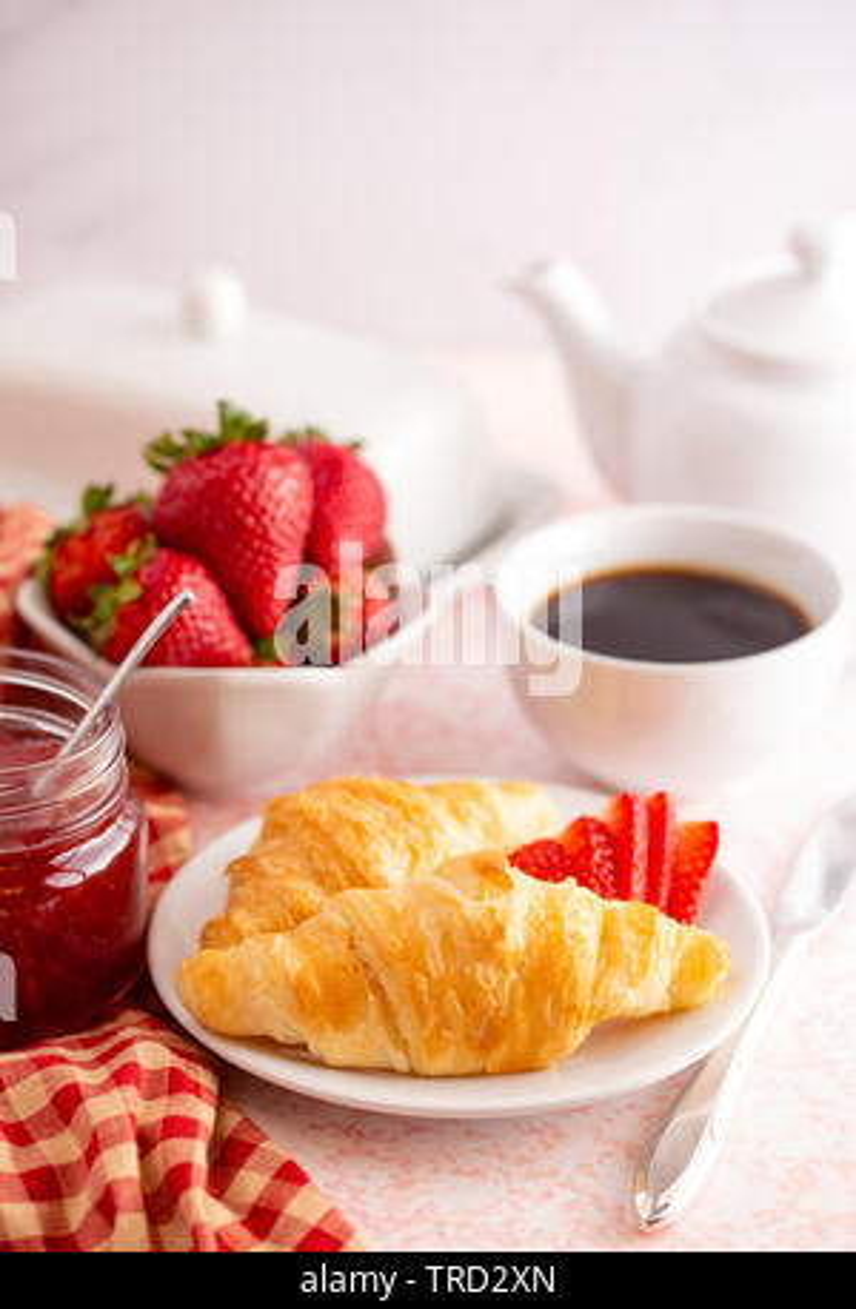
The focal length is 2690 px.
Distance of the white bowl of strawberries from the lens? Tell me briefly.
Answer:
Roughly 755 mm from the viewpoint.
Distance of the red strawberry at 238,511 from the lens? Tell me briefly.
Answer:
Roughly 747 mm from the viewpoint.
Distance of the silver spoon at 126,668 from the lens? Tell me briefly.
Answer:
Roughly 672 mm from the viewpoint.
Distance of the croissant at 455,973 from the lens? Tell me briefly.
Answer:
Roughly 631 mm from the viewpoint.
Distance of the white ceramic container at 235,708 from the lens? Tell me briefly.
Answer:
Roughly 747 mm from the viewpoint.
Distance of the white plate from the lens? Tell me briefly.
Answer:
Roughly 630 mm from the viewpoint.
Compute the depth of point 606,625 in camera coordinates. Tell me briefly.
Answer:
Depth: 773 mm.
